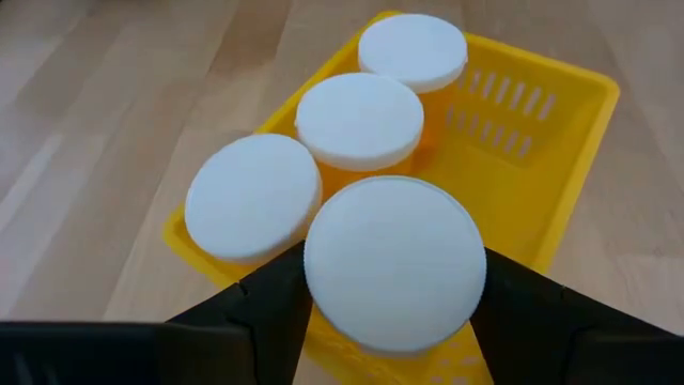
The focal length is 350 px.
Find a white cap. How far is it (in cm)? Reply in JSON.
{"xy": [395, 262], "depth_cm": 8.1}
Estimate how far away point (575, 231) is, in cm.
16.5
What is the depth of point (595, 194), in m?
0.175
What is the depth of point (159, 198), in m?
0.191
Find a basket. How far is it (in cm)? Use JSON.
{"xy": [526, 118], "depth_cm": 16.3}
